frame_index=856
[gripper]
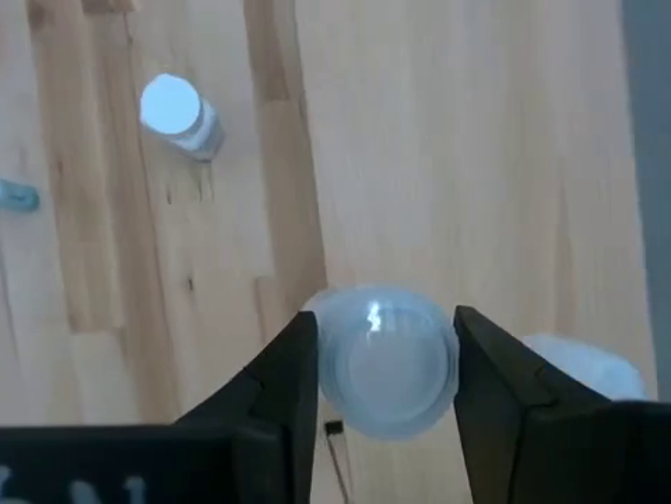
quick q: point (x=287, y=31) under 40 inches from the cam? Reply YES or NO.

YES

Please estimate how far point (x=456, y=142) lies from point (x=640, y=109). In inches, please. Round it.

53

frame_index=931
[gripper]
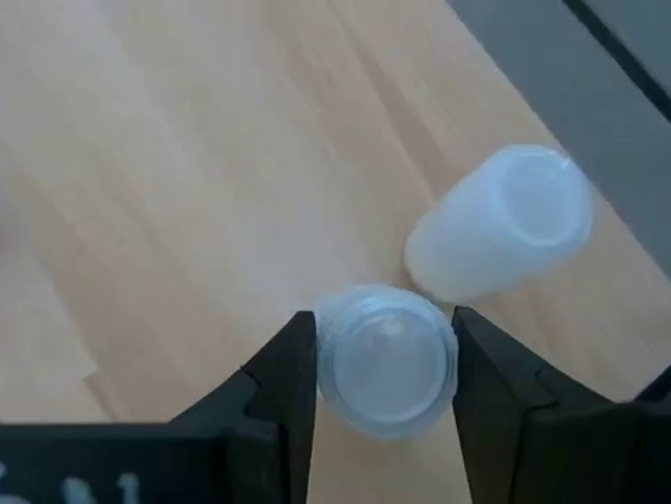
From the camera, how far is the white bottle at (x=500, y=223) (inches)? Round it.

4

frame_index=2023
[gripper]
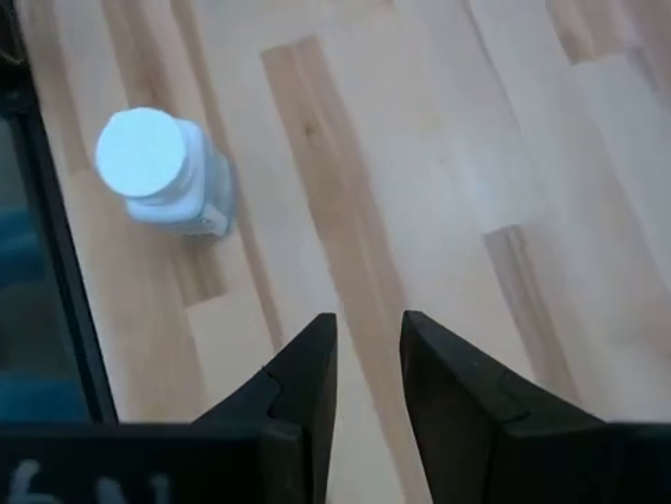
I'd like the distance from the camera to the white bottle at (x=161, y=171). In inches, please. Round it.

7

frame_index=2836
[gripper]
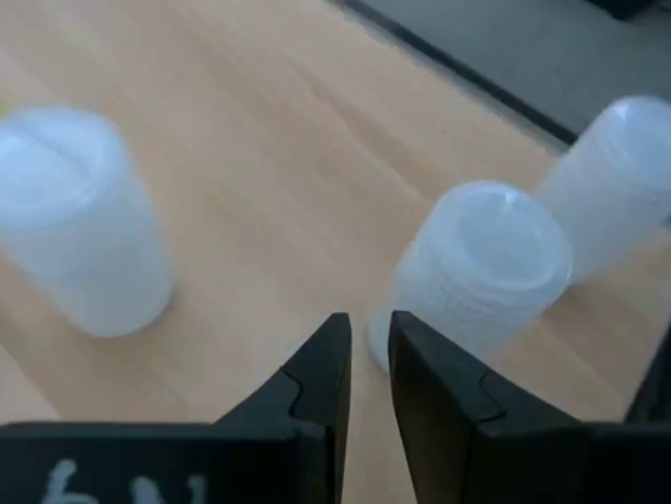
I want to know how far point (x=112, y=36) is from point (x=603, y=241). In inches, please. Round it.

8

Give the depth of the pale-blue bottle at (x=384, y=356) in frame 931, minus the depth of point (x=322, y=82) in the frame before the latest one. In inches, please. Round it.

-7

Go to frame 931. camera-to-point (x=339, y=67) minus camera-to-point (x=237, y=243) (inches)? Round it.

1

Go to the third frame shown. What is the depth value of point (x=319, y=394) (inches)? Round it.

3

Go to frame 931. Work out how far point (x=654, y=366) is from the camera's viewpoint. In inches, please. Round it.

7

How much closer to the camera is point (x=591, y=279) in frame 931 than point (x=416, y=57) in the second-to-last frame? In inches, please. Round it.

4

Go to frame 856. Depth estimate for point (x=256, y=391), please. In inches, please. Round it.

3

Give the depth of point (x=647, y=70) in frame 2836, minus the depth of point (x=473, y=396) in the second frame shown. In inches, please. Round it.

70

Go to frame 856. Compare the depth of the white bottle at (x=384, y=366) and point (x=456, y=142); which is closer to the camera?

white bottle at (x=384, y=366)

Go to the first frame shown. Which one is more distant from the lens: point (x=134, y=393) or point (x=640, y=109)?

point (x=640, y=109)

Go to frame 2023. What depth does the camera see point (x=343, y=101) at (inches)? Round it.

11

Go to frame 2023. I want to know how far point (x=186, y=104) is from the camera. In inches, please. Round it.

11

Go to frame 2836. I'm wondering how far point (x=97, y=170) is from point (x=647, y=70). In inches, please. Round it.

91

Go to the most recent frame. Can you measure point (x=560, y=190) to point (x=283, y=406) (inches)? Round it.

4

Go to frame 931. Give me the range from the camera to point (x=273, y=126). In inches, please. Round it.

7

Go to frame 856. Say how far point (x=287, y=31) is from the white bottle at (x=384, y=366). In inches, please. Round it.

15

